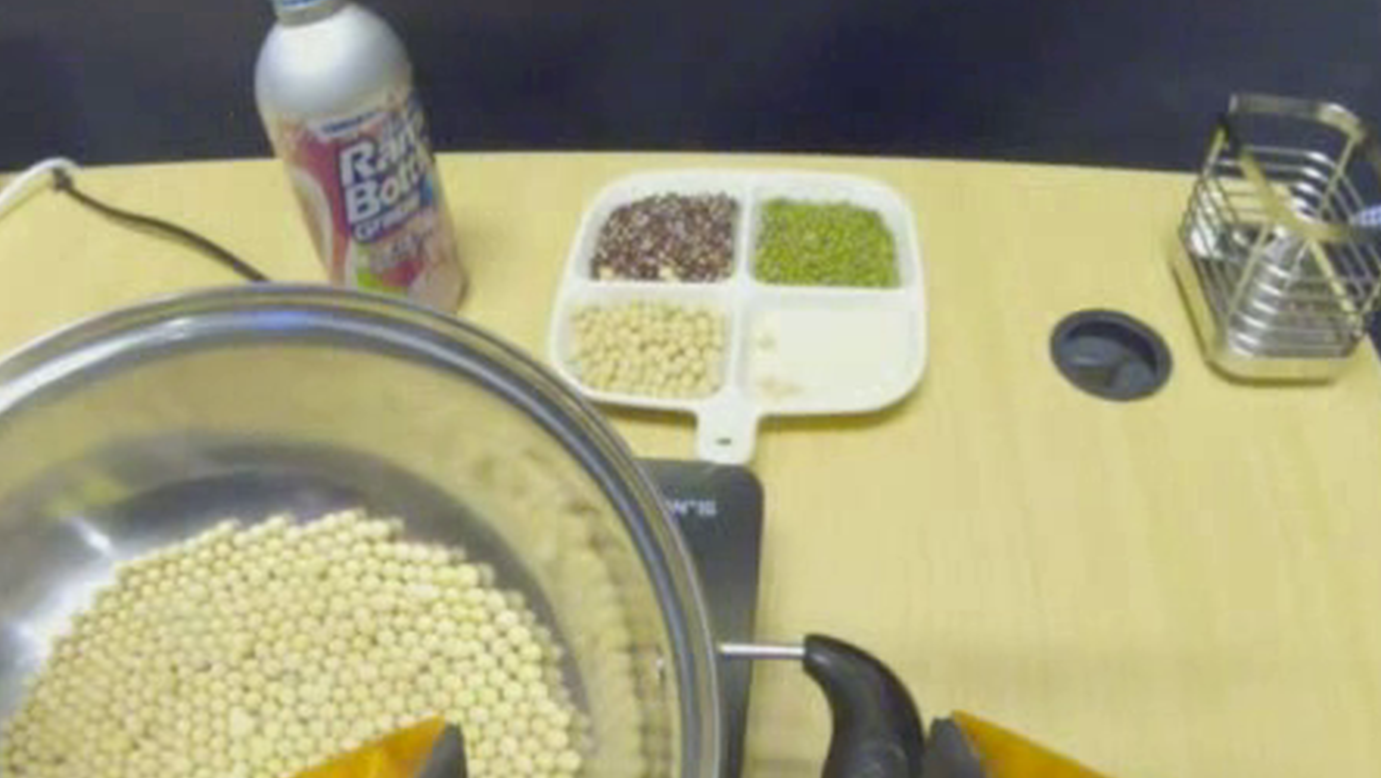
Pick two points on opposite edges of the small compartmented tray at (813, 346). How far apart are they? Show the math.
Physical size ≈ 15.5 cm
Opposite edges: (555, 315), (925, 315)
Size in the image = 925 - 555 = 370 px
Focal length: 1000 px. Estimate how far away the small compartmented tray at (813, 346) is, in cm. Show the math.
Depth = focal length × physical size / size in the image = 1000 × 15.5 / 370 = 41.9 cm
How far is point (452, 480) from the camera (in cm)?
26.5
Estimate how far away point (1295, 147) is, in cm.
37.4
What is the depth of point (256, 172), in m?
0.56
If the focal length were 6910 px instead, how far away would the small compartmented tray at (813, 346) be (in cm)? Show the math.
Depth = focal length × physical size / size in the image = 6910 × 15.5 / 370 = 289.5 cm
